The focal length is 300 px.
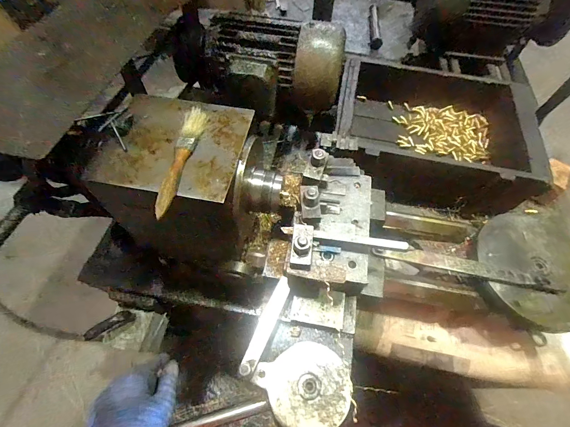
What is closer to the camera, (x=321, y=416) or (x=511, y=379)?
(x=321, y=416)

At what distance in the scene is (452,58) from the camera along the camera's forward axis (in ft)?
2.617

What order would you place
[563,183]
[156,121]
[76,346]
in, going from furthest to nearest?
[76,346], [563,183], [156,121]

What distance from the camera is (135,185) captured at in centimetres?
33.9

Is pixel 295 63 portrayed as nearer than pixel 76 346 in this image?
Yes

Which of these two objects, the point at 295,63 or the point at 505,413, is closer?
the point at 295,63

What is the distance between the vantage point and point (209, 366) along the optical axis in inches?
45.55

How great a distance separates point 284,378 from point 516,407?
4.306ft

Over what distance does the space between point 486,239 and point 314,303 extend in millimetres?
309

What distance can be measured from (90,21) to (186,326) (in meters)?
0.982

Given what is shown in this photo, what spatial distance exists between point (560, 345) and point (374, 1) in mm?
967

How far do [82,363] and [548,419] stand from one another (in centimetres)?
188.4

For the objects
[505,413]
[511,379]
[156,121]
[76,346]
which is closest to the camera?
[156,121]

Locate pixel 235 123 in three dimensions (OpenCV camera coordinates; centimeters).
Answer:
(-6.5, -11.9, 39.9)

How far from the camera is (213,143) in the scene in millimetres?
377

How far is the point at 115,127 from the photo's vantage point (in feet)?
1.214

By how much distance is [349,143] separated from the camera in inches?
21.35

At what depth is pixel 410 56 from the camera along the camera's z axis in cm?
80.3

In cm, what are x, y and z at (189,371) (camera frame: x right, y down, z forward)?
(-35.2, 58.1, 110.9)

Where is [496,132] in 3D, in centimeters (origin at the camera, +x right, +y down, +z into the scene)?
(51.7, -19.9, 73.9)

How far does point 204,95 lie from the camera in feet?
2.380

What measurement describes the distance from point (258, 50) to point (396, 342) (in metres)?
0.600

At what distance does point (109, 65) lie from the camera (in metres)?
0.560
